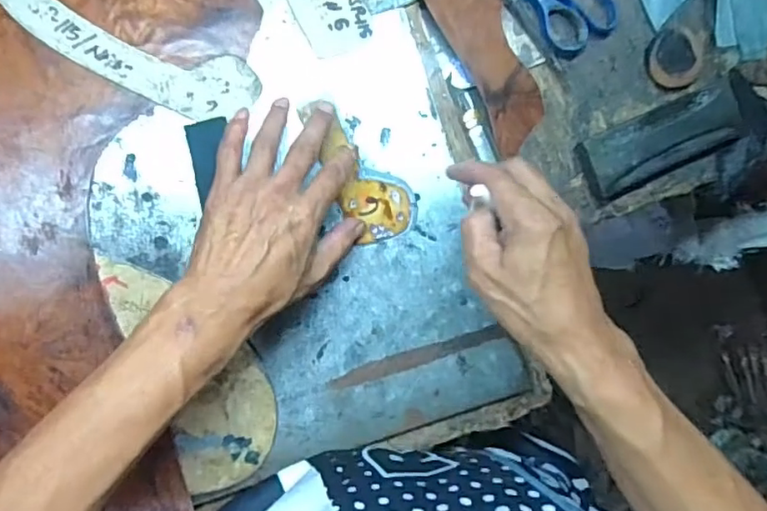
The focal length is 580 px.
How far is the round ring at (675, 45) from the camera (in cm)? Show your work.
Opposite edges: (674, 26), (674, 90)
Physical span ≈ 5.7 cm
Span in the image = 90 − 26 = 64 px
Distance from the camera = focal length × physical span ÷ span in the image = 580 × 5.7 ÷ 64 = 51.7 cm
